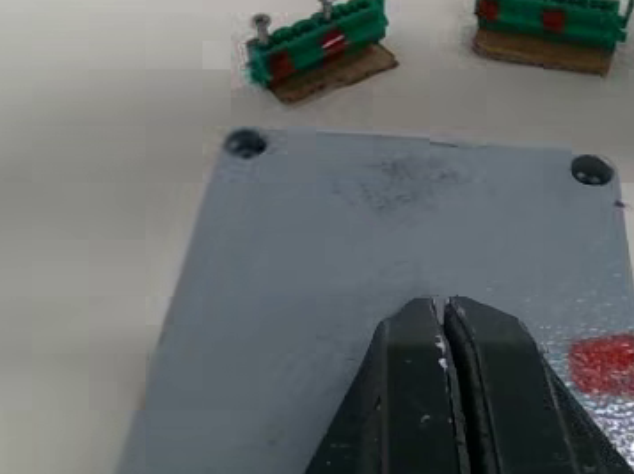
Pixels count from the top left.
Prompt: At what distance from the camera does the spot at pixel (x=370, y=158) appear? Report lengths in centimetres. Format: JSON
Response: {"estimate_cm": 12.5}

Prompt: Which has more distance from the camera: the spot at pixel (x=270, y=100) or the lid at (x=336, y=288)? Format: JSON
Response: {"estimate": "spot at pixel (x=270, y=100)"}

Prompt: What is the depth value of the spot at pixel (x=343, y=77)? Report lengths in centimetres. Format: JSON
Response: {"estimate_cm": 21.7}

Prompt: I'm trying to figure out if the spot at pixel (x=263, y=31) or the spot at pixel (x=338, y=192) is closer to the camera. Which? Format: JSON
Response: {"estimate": "spot at pixel (x=338, y=192)"}

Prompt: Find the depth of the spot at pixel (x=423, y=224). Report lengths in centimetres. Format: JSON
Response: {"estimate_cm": 11.5}

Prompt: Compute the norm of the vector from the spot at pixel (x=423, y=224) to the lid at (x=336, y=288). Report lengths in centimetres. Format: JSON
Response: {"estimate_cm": 1.8}

